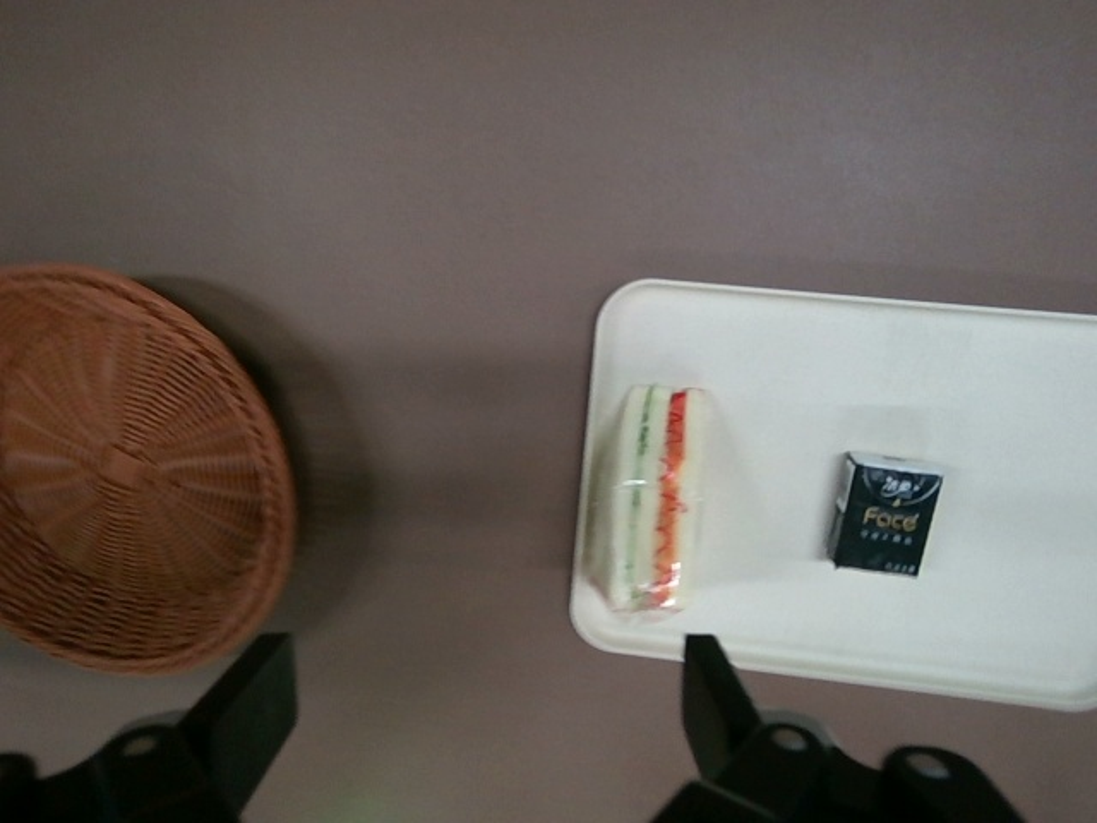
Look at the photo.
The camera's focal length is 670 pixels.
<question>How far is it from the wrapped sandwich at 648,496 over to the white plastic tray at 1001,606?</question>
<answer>Approximately 10.5 inches</answer>
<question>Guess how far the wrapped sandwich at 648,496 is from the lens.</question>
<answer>Approximately 15.6 inches</answer>
